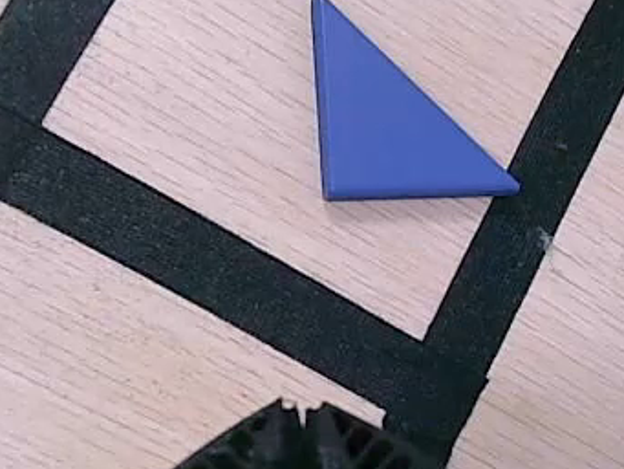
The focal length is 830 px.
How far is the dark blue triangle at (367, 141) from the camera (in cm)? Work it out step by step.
Real size: about 3.3 cm
Edge pixels: (322, 189), (419, 89)
Size in the image = sqrt((419 - 322)^2 + (189 - 89)^2) = 139 px
Depth = focal length * real size / size in the image = 830 * 3.3 / 139 = 19.7 cm
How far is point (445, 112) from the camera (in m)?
0.197
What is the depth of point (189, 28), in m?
0.193
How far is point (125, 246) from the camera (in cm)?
18.8
